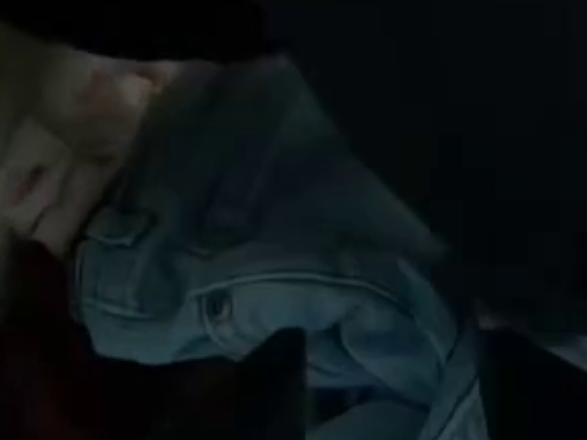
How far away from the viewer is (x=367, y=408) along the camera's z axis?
20.9 cm

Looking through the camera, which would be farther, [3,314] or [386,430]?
[3,314]

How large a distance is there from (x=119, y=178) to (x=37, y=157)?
0.03 meters

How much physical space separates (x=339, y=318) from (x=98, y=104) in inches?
6.23

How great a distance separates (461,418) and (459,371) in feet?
0.04

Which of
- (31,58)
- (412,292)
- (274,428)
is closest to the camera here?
(274,428)

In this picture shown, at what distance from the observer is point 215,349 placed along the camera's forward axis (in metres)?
0.22

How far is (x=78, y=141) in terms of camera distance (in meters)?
0.26

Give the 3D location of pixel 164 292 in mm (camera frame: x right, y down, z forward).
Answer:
(-43, 25, 226)

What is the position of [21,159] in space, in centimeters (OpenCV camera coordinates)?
(-9.6, -2.1, 24.1)

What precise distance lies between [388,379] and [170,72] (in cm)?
21.3

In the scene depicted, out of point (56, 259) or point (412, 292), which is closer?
point (412, 292)

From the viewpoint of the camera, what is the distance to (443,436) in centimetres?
17.8

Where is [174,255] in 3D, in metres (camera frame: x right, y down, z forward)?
(-0.041, 0.012, 0.230)

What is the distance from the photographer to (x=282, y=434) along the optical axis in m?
0.08

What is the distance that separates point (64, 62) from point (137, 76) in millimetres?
67

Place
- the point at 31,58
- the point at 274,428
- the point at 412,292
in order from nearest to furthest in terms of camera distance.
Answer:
the point at 274,428
the point at 412,292
the point at 31,58

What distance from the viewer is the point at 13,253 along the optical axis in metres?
0.25

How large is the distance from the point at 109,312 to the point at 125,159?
0.07 metres

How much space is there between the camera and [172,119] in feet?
0.90

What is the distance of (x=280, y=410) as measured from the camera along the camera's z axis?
7.8 centimetres

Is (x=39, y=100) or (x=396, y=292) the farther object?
(x=39, y=100)

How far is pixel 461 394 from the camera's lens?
0.18 meters
